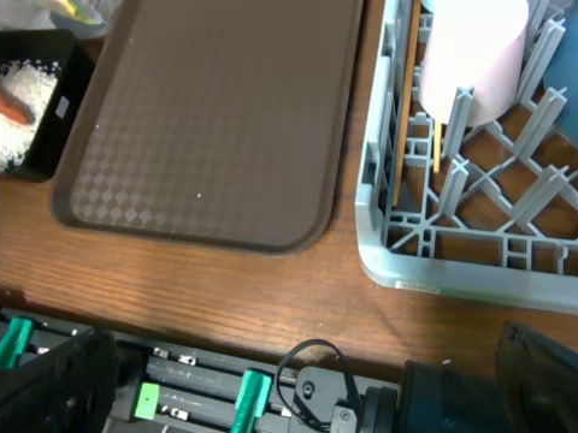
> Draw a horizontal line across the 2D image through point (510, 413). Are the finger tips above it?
Yes
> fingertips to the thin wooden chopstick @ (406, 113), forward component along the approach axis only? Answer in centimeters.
About 27.0 centimeters
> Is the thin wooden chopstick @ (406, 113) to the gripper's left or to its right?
Right
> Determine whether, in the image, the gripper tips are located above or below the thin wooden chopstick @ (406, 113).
Below
